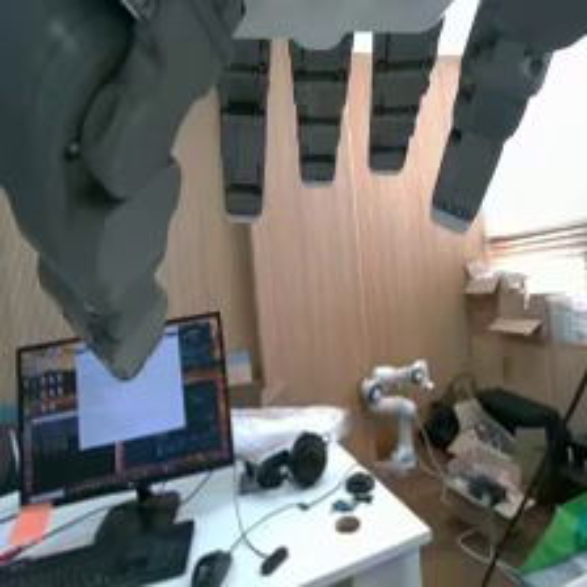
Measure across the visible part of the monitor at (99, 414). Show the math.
Physical size ~ 51.6 cm
Opposite edges: (22, 429), (226, 392)
Apparent size = sqrt((226 - 22)**2 + (429 - 392)**2) = 207 px
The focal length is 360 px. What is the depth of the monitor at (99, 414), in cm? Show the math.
Distance from the camera = focal length * physical size / apparent size = 360 * 51.6 / 207 = 89.7 cm
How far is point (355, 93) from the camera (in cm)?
283.8
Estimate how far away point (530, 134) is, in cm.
284.9
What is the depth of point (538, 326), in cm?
250.1
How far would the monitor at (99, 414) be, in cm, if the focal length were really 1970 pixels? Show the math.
Distance from the camera = focal length * physical size / apparent size = 1970 * 51.6 / 207 = 491.1 cm
